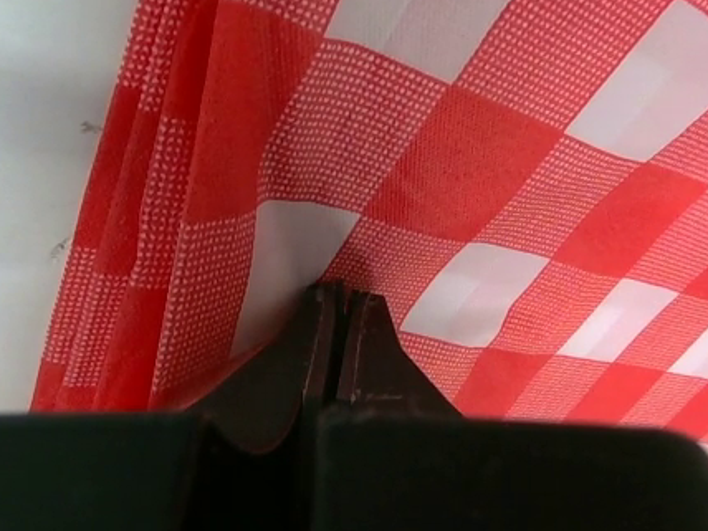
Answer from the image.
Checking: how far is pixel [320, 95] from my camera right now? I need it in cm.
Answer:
10.8 centimeters
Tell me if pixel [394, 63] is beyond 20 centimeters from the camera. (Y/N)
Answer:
N
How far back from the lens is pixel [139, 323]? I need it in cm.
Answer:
12.2 centimeters
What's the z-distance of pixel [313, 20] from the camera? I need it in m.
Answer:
0.097 meters
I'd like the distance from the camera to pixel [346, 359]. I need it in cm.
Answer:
10.2 centimeters
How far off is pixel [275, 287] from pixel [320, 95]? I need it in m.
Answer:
0.042 meters
